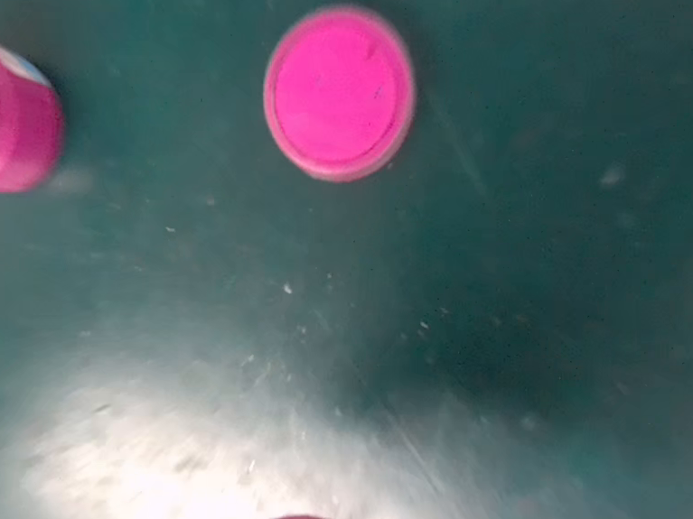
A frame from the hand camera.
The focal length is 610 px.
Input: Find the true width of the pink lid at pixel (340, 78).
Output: ~3.4cm
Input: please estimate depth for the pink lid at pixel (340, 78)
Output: ~13.6cm
